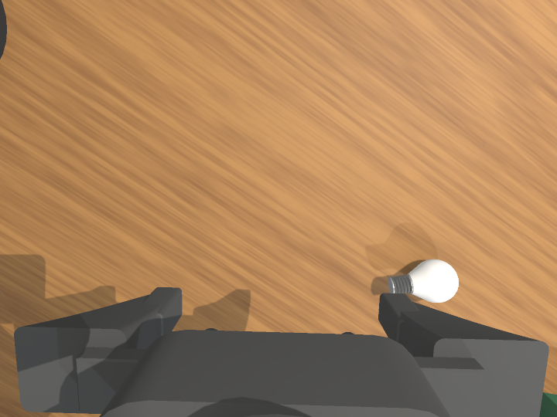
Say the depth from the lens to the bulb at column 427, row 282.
25.1 cm
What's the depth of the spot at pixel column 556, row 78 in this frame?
25.1 cm
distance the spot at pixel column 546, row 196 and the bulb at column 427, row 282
11.2 cm
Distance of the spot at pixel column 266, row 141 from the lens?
25.7 cm
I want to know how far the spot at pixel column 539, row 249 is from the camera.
27.5 cm
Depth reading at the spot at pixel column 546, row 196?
26.7 cm
